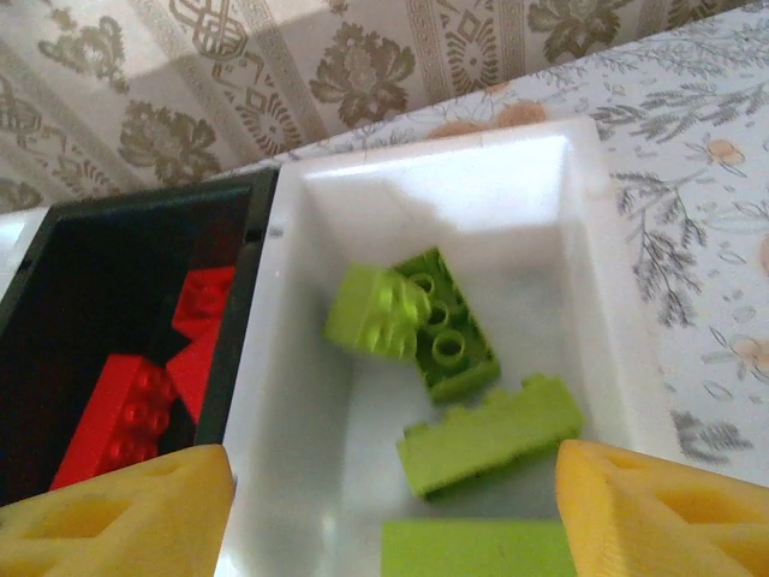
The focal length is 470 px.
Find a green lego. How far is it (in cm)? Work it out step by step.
Location: (478, 439)
Edge pixels: (402, 465), (572, 399)
Apparent span = sqrt((572 - 402)^2 + (465 - 399)^2) = 182 px
Actual span: about 6.3 cm
Depth = focal length * actual span / apparent span = 470 * 6.3 / 182 = 16.3 cm
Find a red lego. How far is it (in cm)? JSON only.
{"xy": [124, 420], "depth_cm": 20.9}
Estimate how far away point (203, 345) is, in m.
0.213
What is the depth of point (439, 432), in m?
0.168
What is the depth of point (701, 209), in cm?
22.0
